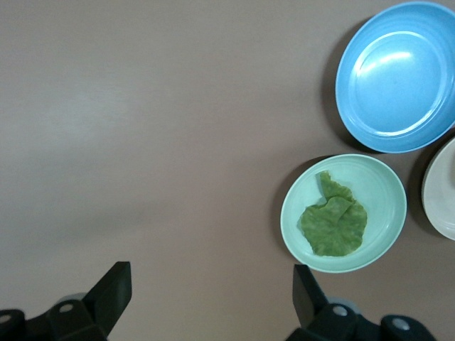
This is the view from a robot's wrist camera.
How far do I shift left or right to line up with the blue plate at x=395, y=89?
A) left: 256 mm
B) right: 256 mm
B) right: 256 mm

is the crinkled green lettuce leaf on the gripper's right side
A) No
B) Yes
B) Yes

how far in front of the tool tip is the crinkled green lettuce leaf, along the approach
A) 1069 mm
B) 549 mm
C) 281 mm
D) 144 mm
C) 281 mm

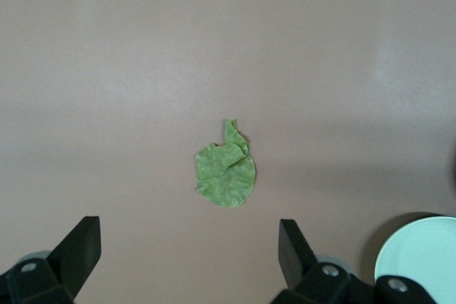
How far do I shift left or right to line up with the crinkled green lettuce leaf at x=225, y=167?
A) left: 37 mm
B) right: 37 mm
B) right: 37 mm

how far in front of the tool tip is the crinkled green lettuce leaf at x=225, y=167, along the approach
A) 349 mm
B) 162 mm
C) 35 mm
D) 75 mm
A) 349 mm

